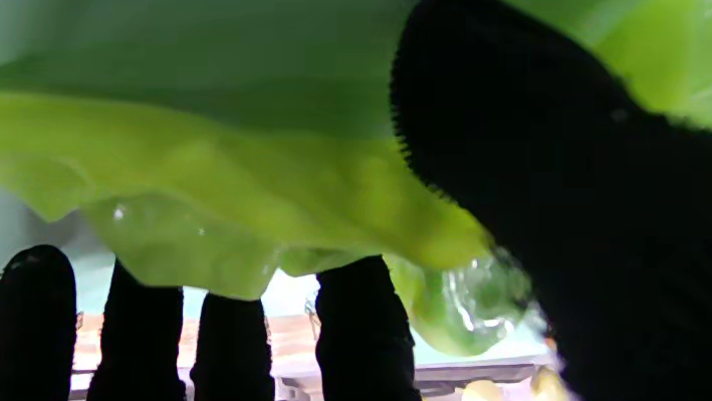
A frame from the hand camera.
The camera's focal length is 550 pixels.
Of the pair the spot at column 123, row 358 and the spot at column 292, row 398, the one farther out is the spot at column 292, row 398.
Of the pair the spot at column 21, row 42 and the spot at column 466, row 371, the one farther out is the spot at column 466, row 371.
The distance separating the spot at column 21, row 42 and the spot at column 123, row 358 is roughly 73mm.
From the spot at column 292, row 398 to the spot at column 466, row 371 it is 167mm.
